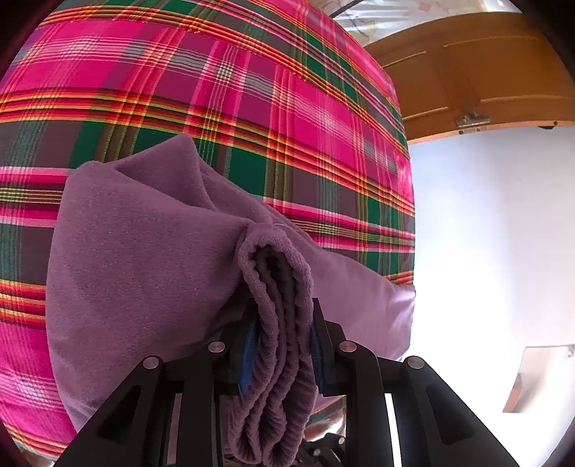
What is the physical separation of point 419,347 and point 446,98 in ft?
5.032

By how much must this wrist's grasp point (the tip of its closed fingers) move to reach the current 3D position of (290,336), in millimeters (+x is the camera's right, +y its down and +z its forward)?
(3, 15, -11)

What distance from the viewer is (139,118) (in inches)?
5.32

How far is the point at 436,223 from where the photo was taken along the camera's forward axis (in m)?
1.125

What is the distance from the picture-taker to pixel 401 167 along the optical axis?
44.9 cm

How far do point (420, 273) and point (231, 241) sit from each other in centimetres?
138.7

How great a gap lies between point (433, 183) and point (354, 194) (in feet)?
3.863

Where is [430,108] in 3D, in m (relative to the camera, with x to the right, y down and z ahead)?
(0.824, -0.796, 0.886)

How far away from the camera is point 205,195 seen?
5.77 inches

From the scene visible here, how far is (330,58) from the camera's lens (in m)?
0.306

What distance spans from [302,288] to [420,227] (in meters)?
1.372

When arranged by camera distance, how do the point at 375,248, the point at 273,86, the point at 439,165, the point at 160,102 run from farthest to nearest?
1. the point at 439,165
2. the point at 375,248
3. the point at 273,86
4. the point at 160,102

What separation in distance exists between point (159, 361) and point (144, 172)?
11.6 centimetres

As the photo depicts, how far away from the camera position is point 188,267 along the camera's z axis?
0.123 m

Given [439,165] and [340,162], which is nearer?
[340,162]

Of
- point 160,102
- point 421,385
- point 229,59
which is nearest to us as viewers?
point 421,385

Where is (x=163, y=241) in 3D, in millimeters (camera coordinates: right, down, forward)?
(-70, -4, 113)

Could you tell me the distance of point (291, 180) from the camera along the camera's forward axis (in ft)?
0.785

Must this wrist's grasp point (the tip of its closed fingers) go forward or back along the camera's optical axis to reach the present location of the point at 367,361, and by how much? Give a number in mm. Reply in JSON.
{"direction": "back", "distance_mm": 53}

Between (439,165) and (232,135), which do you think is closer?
(232,135)

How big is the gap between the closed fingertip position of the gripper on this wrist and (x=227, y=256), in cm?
4.6

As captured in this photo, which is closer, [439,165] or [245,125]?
[245,125]

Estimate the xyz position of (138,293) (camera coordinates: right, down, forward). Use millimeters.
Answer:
(-85, 26, 107)

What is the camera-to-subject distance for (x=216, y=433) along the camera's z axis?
4.9 centimetres

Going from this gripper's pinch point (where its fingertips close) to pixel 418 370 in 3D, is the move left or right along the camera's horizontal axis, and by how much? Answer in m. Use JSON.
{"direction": "right", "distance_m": 0.053}

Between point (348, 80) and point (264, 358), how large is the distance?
18.54 inches

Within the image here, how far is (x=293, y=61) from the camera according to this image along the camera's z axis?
246mm
